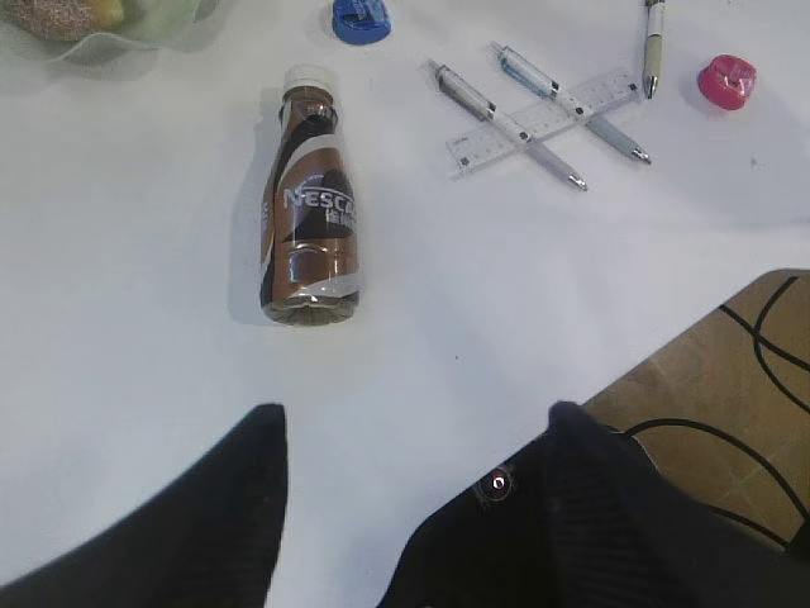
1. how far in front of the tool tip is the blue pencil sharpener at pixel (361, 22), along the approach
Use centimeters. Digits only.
38.3
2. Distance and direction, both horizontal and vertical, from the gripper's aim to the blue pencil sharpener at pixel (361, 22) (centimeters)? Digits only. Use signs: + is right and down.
-3.7, -8.6
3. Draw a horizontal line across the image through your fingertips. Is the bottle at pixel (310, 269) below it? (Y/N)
N
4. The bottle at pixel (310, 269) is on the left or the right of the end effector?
left
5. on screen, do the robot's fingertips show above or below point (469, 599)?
above
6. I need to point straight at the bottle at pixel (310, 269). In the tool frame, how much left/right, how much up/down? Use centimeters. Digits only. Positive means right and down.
-5.7, 4.4
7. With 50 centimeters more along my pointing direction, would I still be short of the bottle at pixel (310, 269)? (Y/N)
N
